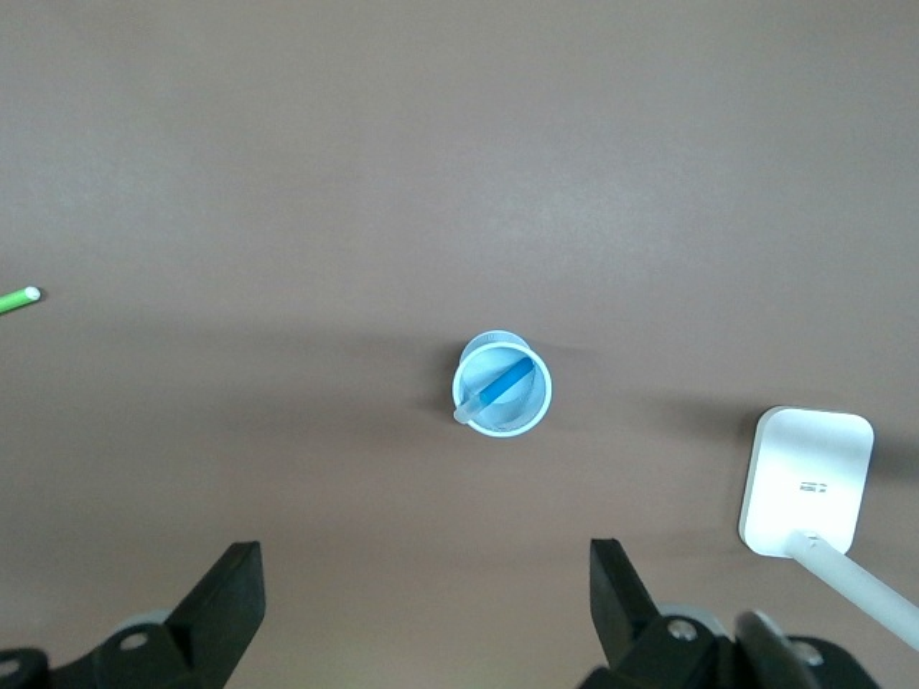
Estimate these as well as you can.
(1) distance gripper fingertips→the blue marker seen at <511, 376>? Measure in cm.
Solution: 41.3 cm.
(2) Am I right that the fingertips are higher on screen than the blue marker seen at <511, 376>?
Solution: No.
